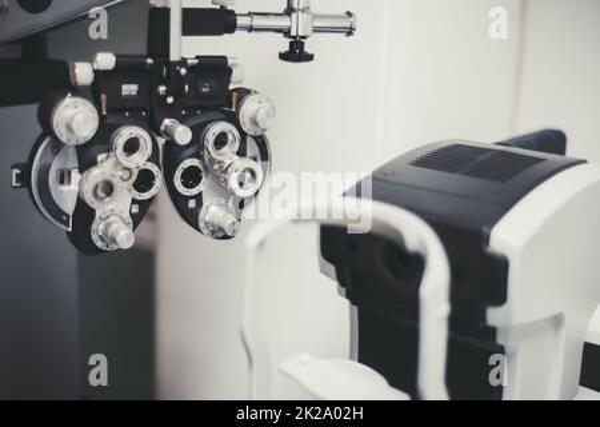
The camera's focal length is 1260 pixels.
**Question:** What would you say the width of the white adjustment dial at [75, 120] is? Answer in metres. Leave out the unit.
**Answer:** 0.05

